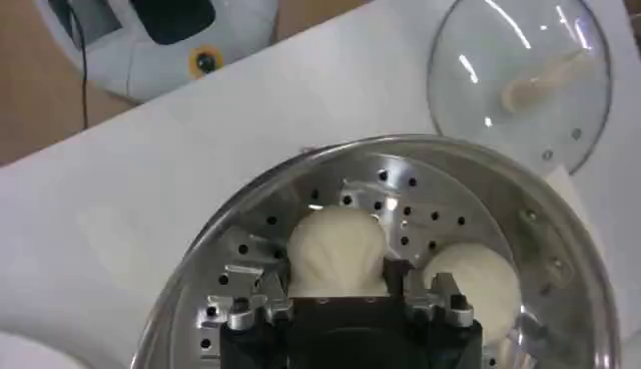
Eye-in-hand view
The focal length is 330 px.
For this image, is the surface at (546, 242) less than 10 cm away from the camera?
Answer: No.
Estimate the distance that separates the surface at (211, 308) and the surface at (600, 86). [cm]
Answer: About 58.8 cm, straight-line.
Is the surface at (448, 150) further away from the camera than the surface at (527, 269)?
Answer: No.
How far does the surface at (139, 175) lie from the point of view of this shot? [cm]
Answer: Depth: 34.7 cm.
Can you see whether the surface at (600, 86) or the surface at (211, 308) is farther from the camera?
Answer: The surface at (600, 86) is deeper.
Please tell me the depth of the surface at (606, 203) as seen from the camera. [cm]
Answer: The surface at (606, 203) sits about 48.1 cm away.
Report the point-to-point distance between the surface at (606, 203) and the surface at (546, 242). [cm]
Answer: I'd say 36.8 cm.
